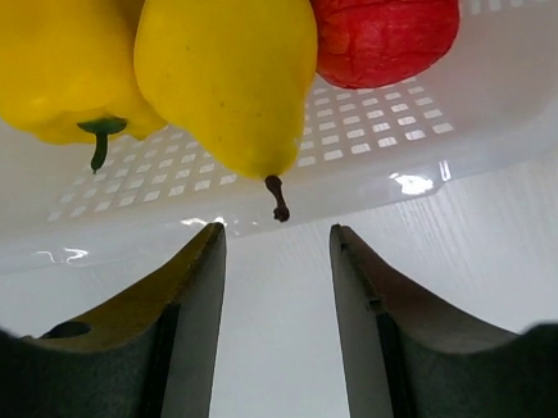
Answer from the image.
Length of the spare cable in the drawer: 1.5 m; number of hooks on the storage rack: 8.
How far does the red fruit at (388, 7) sit from the yellow bell pepper at (57, 42)? A rough figure will do. Roughly 13 centimeters.
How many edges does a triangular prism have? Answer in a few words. Nine edges
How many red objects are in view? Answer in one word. One
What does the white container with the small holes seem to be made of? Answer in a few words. Glossy white plastic
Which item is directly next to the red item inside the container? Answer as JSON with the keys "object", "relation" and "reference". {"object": "yellow pear", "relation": "next to", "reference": "red item"}
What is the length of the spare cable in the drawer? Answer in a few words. 1.5 m
